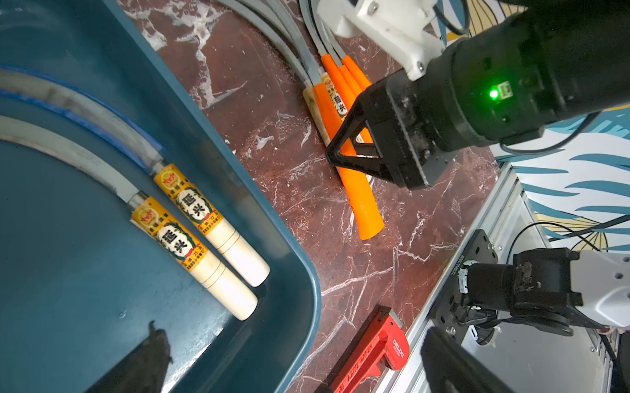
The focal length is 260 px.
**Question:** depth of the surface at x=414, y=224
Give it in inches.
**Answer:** approx. 16.0 in

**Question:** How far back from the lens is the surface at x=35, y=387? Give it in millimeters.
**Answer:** approx. 160 mm

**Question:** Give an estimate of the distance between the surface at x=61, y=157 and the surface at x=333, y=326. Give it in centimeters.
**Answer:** approx. 29.5 cm

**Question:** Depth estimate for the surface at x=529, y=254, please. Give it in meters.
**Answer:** approx. 0.367 m

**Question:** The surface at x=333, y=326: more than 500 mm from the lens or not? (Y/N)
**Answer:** N

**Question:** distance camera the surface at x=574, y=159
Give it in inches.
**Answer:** approx. 21.2 in

